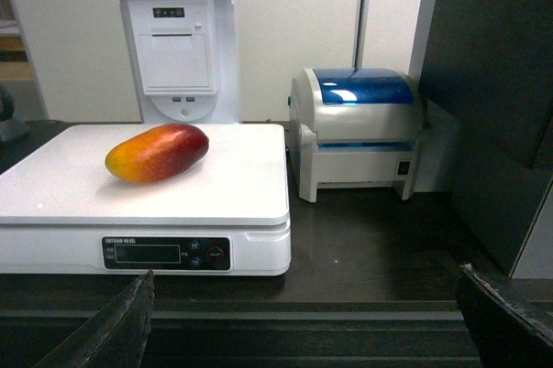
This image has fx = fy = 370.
> The label printer at (x=359, y=129): how far in front of the fingers, along the direction the hand points? Report lengths in m.
approximately 0.408 m
> Which way is the label printer at (x=359, y=129), left or right of the gripper jaws?
right
